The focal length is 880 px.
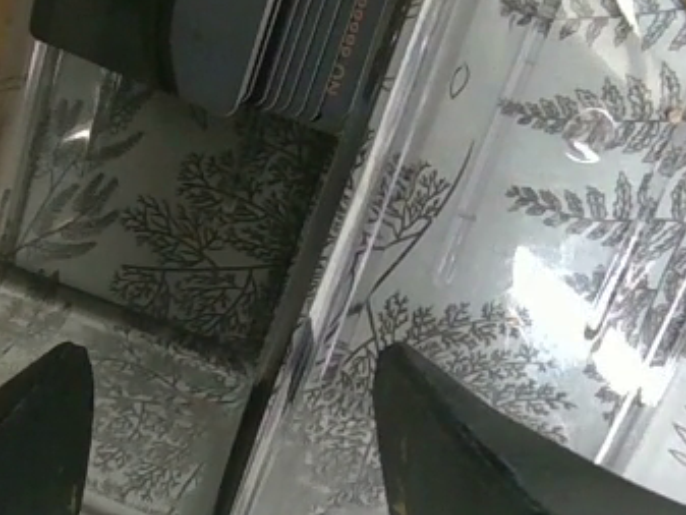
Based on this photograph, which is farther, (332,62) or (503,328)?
(503,328)

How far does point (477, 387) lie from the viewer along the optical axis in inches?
7.71

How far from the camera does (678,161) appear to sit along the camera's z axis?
181 mm

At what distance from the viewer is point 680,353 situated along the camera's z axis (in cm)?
19.0

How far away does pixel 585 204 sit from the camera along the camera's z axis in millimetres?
184

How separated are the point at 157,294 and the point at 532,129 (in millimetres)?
88

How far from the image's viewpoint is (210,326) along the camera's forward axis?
19.8cm

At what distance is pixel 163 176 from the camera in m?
0.19

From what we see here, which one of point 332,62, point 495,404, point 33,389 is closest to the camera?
point 33,389

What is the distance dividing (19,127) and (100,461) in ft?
0.27

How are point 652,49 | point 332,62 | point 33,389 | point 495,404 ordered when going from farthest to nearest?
point 495,404 > point 652,49 > point 332,62 > point 33,389

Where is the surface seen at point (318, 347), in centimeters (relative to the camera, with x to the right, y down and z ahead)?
(-0.6, 2.0, 19.5)

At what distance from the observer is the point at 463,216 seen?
0.19 metres

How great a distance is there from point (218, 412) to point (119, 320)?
0.103 feet

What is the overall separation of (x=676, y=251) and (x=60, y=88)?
0.438 feet

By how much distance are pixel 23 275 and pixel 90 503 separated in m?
0.08

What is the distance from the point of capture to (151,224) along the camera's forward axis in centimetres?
19.3

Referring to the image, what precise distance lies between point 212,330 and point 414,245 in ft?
0.16

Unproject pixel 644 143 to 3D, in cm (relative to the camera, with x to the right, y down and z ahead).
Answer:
(5.8, -2.2, 18.0)

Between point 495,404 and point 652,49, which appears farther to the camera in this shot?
point 495,404

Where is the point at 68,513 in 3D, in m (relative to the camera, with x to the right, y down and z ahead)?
(-0.040, 0.037, 0.124)

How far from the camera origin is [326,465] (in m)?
0.20

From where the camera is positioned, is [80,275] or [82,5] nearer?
[82,5]
